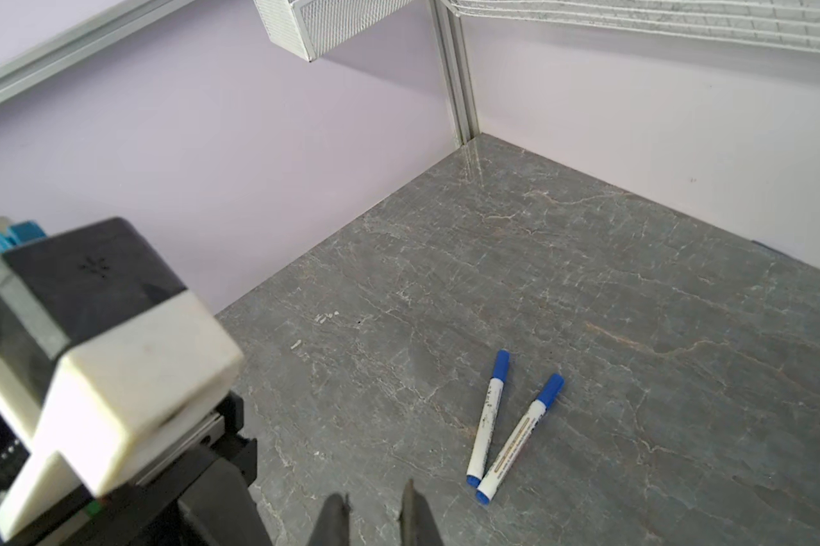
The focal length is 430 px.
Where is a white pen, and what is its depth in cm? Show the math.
Position in the image: (485, 493)
Endpoints: (479, 501), (559, 374)
Apparent size = sqrt((559 - 479)**2 + (501 - 374)**2) = 150 px
Real size ~ 13.9 cm
Depth = focal length * real size / apparent size = 430 * 13.9 / 150 = 39.8 cm
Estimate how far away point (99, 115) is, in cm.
54.9
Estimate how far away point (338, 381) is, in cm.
53.3
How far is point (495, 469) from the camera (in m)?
0.390
